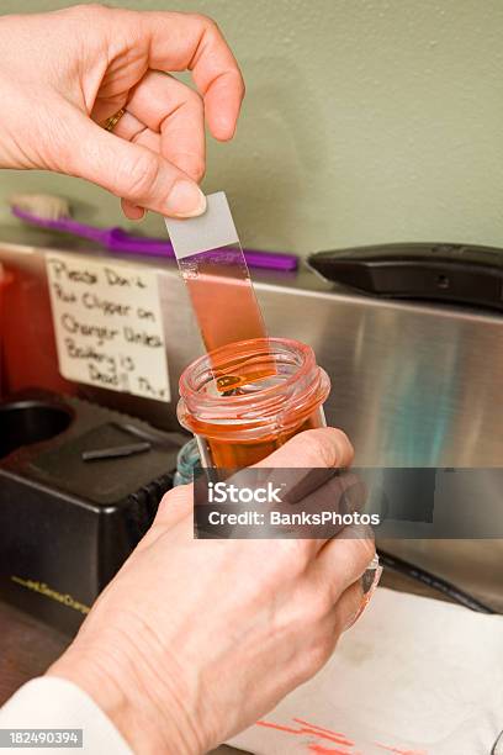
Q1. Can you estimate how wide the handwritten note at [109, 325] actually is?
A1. Around 0.063 metres

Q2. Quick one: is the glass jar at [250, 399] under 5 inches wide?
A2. Yes

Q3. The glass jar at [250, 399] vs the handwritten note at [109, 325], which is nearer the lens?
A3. The glass jar

